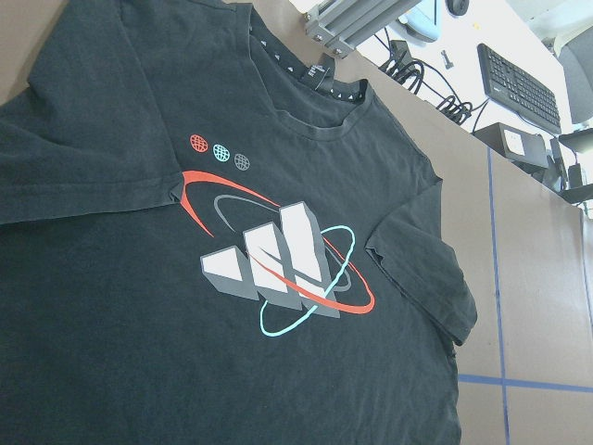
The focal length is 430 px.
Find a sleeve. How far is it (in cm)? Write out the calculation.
Position in the image: (406, 247)
Edges: (397, 207), (474, 308)
Size in the image = √((474 - 397)² + (308 - 207)²) = 127 px
Actual size ≈ 16.2 cm
Depth = focal length · actual size / size in the image = 430 · 16.2 / 127 = 54.9 cm
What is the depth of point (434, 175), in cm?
62.9
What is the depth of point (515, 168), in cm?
83.7
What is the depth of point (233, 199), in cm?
40.6
